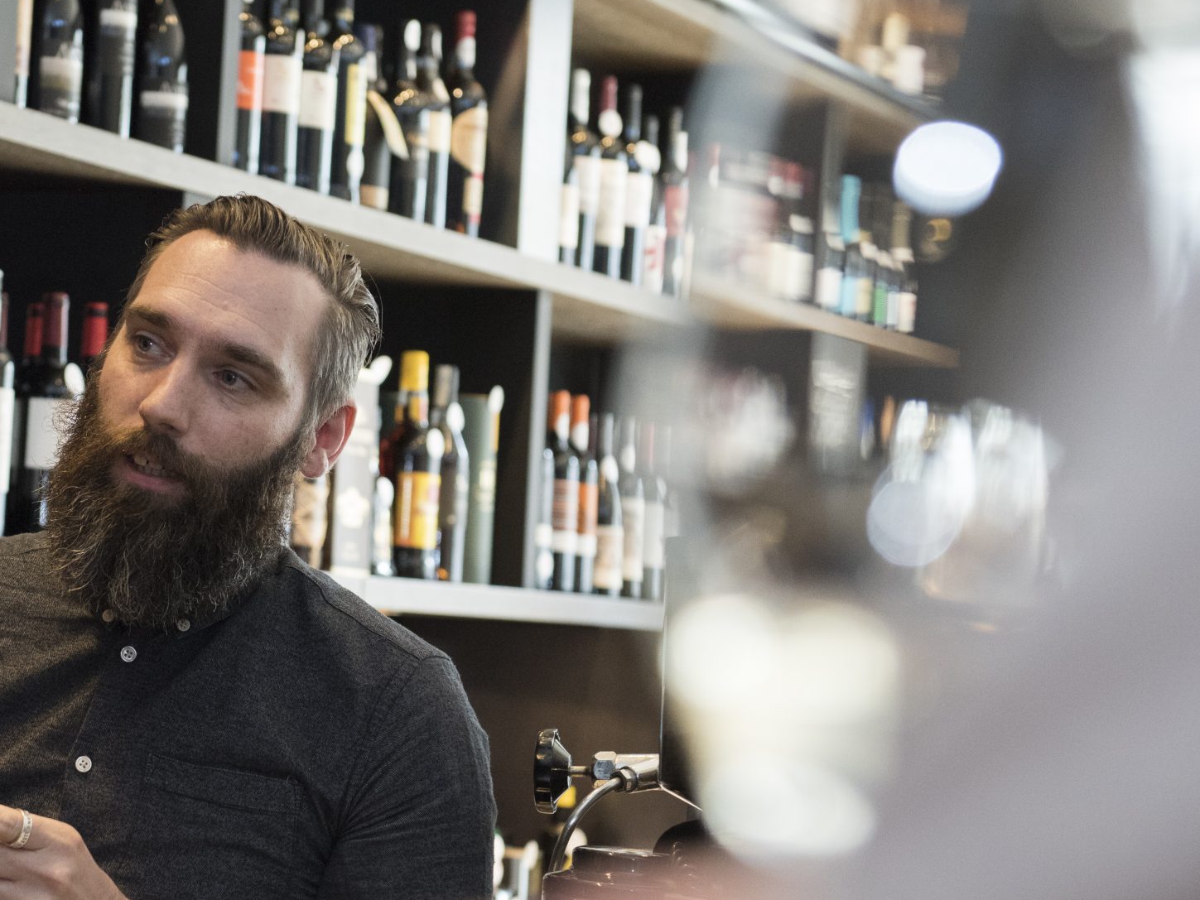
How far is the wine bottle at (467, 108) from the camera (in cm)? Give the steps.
Opposite edges: (468, 10), (467, 235)
True span ≈ 37.7 cm
Apparent span = √((468 − 467)² + (235 − 10)²) = 225 px
Focal length ≈ 1950 px
Depth = focal length × true span / apparent span = 1950 × 37.7 / 225 = 326.7 cm
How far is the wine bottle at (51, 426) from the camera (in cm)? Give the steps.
Opposite edges: (67, 295), (16, 531)
True span ≈ 31.7 cm
Apparent span = √((67 − 16)² + (531 − 295)²) = 241 px
Depth = focal length × true span / apparent span = 1950 × 31.7 / 241 = 256.5 cm
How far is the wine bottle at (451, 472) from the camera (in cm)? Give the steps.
Opposite edges: (445, 364), (456, 582)
True span ≈ 36.7 cm
Apparent span = √((456 − 445)² + (582 − 364)²) = 218 px
Depth = focal length × true span / apparent span = 1950 × 36.7 / 218 = 328.3 cm
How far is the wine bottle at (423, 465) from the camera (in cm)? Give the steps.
Opposite edges: (423, 352), (414, 578)
True span ≈ 37.1 cm
Apparent span = √((423 − 414)² + (578 − 352)²) = 226 px
Depth = focal length × true span / apparent span = 1950 × 37.1 / 226 = 320.1 cm
